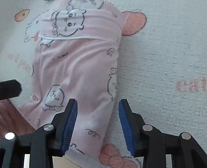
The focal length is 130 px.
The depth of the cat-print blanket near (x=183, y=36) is 0.14 meters.
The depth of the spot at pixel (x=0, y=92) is 0.12 meters.
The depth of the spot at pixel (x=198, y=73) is 0.12 meters.
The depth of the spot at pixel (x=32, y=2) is 0.35 meters.
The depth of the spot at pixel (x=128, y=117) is 0.09 meters.
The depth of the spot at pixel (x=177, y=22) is 0.15 meters.
